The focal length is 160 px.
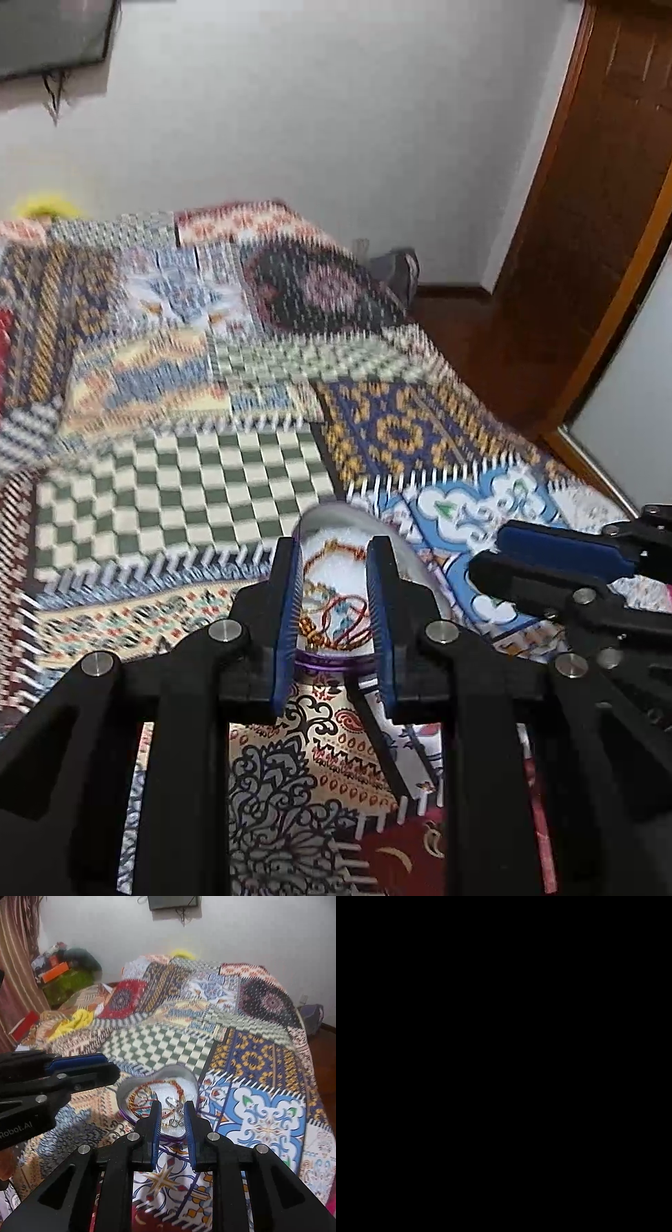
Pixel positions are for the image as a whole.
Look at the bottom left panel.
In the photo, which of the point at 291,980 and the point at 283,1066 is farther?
the point at 291,980

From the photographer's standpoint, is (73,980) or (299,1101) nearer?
(299,1101)

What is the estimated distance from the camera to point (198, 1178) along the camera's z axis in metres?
0.13

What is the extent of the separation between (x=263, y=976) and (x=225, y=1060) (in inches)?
22.38

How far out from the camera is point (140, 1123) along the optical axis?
0.299 feet

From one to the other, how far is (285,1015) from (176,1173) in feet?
1.88

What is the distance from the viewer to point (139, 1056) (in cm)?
26.7

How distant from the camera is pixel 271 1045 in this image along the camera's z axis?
267 mm

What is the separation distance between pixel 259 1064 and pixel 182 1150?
18.4cm

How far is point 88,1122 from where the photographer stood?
18.8 centimetres

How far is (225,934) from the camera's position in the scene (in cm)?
91.4

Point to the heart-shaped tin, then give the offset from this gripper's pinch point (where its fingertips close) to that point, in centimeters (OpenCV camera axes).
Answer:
(166, 1091), offset (-0.5, -0.5, 6.6)

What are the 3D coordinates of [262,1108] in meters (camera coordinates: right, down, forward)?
(0.130, 0.060, 0.186)

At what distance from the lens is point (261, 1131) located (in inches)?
6.42

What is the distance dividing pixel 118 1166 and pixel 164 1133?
0.10m

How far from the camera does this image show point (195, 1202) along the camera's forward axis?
0.11m

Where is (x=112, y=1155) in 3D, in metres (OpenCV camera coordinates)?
(-0.026, 0.042, 0.062)

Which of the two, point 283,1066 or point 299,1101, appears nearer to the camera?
point 299,1101

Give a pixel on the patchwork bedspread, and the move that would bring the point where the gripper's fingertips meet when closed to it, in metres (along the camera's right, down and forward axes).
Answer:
(265, 1103), offset (0.136, 0.016, 0.061)
